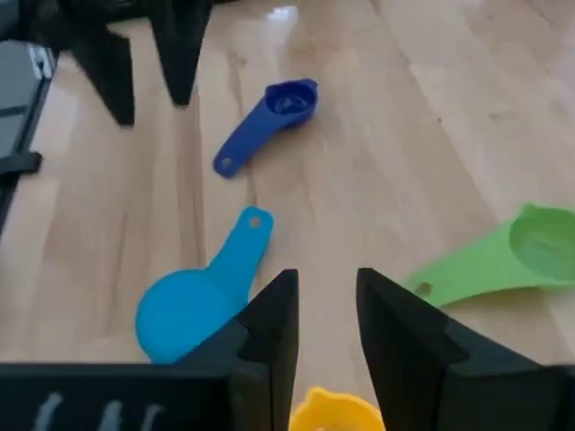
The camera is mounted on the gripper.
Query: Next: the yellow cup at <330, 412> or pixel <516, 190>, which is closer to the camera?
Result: The yellow cup at <330, 412>.
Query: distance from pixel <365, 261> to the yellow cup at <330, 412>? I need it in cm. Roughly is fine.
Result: 11 cm.
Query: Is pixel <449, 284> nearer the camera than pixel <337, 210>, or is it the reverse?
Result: Pixel <449, 284>.
